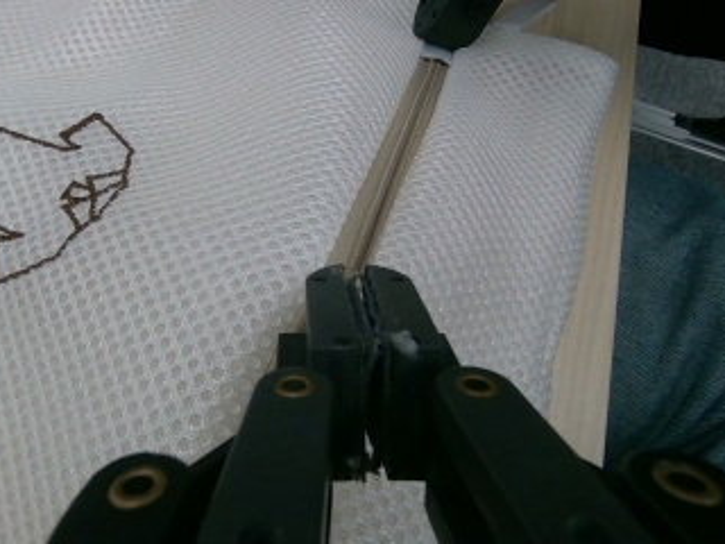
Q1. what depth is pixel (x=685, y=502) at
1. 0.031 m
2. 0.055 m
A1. 2

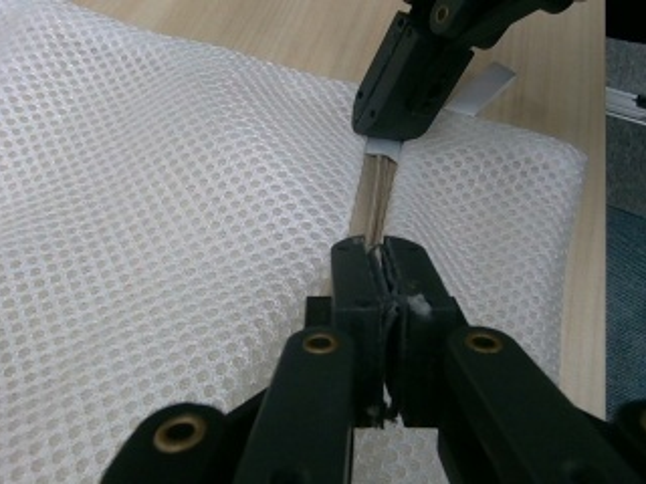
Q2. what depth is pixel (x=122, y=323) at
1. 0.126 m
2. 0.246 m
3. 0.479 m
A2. 1

